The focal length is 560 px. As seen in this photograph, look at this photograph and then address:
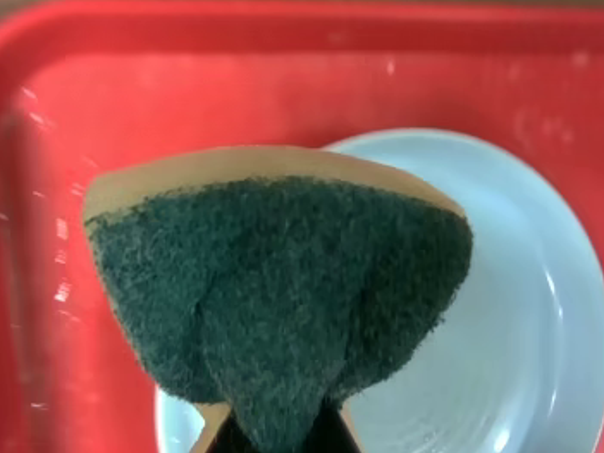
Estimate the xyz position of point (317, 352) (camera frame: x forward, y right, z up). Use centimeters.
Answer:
(7.9, 0.2, -1.8)

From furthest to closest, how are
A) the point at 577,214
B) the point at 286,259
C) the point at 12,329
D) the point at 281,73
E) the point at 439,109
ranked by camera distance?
the point at 577,214 > the point at 439,109 > the point at 281,73 > the point at 12,329 > the point at 286,259

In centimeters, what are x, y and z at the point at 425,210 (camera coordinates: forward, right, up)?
(8.0, 1.8, 0.2)

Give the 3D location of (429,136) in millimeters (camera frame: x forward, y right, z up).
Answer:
(207, 47, 33)

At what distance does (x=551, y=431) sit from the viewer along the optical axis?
24.7 centimetres

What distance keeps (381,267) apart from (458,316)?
0.163 metres

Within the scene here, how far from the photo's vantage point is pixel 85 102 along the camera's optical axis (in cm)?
18.3

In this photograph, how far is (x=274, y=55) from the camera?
0.665 ft

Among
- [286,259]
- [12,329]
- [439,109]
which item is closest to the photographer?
[286,259]

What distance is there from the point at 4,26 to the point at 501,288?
20.6cm

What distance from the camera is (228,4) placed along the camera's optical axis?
18.2 centimetres

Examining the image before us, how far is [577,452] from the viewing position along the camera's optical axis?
246 millimetres

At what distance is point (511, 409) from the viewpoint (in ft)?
0.795

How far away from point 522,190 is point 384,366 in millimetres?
165

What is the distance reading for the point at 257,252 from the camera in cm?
7.7

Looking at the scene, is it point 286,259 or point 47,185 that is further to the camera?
point 47,185

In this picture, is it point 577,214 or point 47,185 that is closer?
point 47,185

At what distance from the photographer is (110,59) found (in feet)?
0.607

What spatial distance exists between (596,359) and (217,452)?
8.81 inches

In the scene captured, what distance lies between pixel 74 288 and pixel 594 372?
0.713 feet

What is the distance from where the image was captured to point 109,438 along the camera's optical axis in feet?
0.631

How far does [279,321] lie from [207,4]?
136 mm
